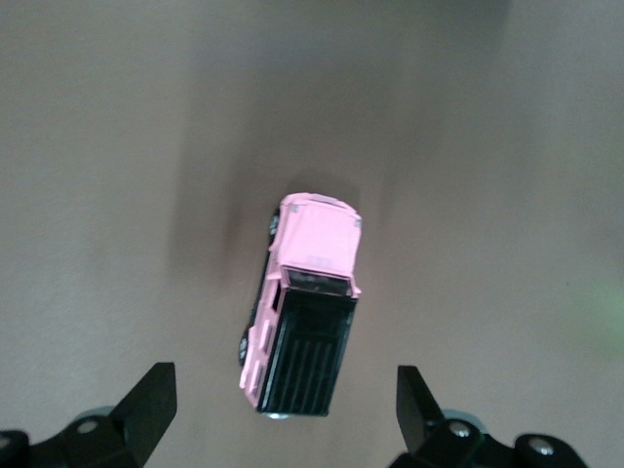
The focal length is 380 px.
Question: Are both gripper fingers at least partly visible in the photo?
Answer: Yes, both are.

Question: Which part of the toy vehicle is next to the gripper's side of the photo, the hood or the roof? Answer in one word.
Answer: Roof

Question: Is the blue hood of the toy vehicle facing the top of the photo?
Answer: The hood does face the top, but it is pink, not blue.

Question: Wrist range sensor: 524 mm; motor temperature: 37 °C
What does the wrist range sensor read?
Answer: 524 mm

Question: Judging from the image, how far is the point at column 392, row 342 from the pink jeep toy at pixel column 304, row 312 in centimetres? A rough figure will do.
Answer: Around 10 centimeters.

